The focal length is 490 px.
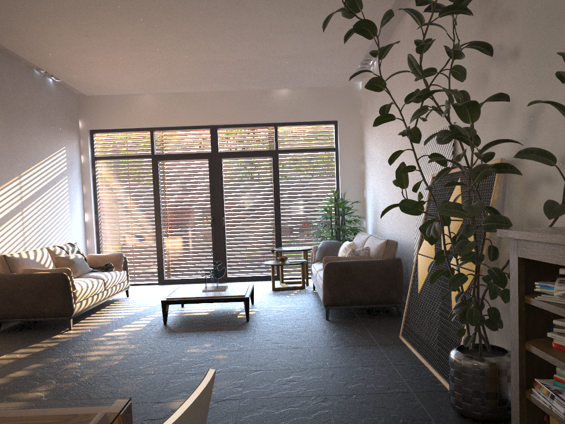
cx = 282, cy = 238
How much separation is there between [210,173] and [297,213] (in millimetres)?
1784

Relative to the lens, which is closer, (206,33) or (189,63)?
(206,33)

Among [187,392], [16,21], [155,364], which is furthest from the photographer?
[16,21]

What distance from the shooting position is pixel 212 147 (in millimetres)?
9003

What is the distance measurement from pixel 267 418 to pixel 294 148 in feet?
21.8

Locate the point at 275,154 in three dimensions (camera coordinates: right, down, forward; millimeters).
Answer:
(-127, -1560, 9013)

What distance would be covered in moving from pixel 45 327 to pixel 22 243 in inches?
58.3

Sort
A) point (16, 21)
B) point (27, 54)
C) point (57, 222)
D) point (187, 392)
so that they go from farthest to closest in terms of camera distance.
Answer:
point (57, 222), point (27, 54), point (16, 21), point (187, 392)

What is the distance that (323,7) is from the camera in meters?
5.15

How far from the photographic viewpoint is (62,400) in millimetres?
1598

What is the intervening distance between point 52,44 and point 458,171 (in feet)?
16.4

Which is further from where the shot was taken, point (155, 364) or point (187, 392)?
point (155, 364)

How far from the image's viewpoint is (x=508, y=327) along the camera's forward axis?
11.2 feet

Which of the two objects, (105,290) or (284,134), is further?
(284,134)

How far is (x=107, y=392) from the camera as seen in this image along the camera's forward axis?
3642mm

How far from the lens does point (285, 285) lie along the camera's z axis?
8.21m

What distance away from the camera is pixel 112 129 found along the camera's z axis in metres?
8.98

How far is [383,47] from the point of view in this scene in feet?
11.6

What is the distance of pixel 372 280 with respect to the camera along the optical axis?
5.66m

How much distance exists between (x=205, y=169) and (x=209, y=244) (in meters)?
1.40

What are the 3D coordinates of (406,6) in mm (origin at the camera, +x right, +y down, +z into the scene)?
(1408, -2624, 5530)

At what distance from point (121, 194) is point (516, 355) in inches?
315

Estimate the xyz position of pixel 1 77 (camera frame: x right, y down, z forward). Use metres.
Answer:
(-3.68, -2.12, 6.39)
